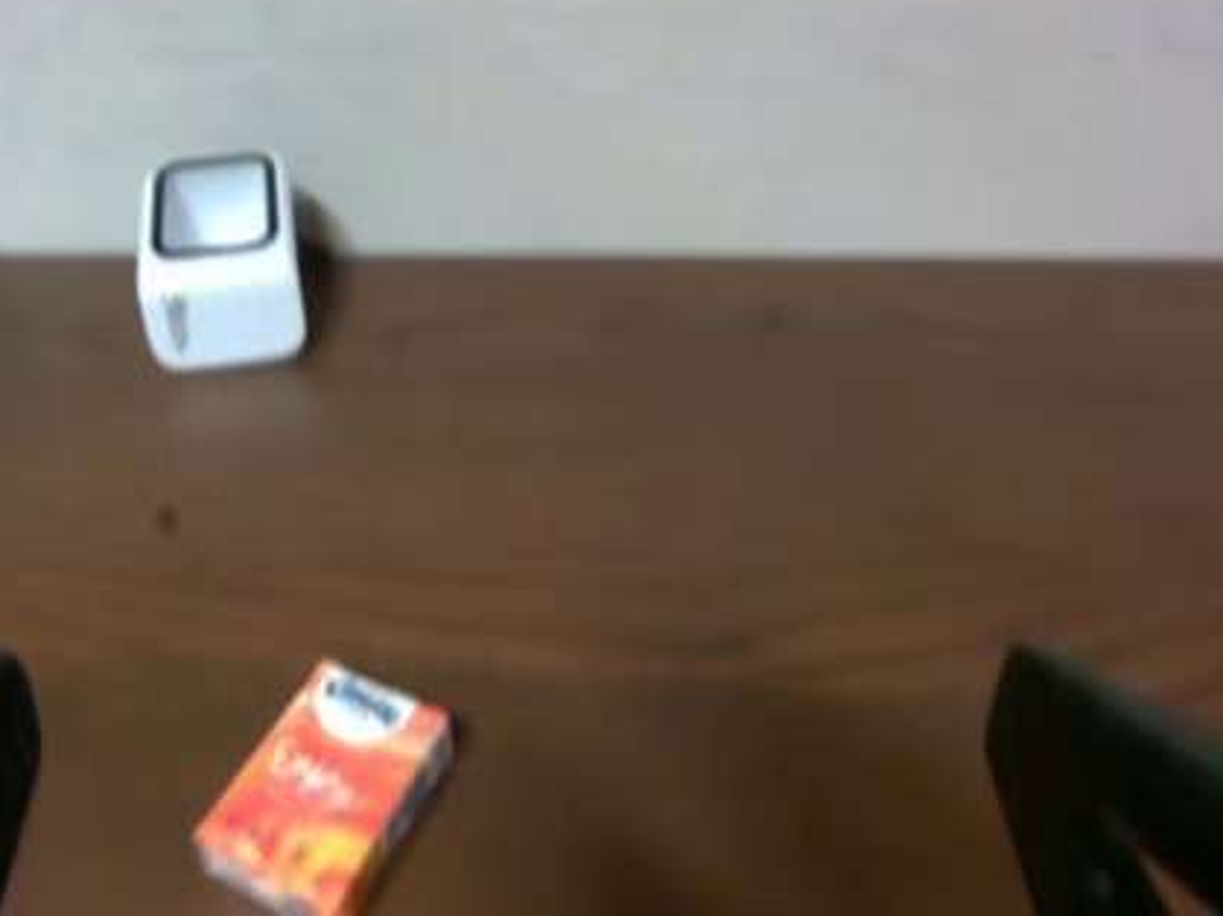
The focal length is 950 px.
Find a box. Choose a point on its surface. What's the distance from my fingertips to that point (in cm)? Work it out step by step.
Where the fingertips would meet: pixel (497, 734), depth ≈ 9.5 cm
Box: pixel (310, 815), depth ≈ 28.5 cm
Ahead = object depth - fingertip depth = 28.5 - 9.5 = 19.0 cm
Right of the fingertips ≈ -5.7 cm
Down from the fingertips ≈ 9.5 cm
Straight-line distance = √(ahead² + right² + down²) = √(19.0² + (-5.7)² + 9.5²) = 22.0 cm
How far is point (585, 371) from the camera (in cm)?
51.8
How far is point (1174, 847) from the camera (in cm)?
7.0
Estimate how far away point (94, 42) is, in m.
0.586
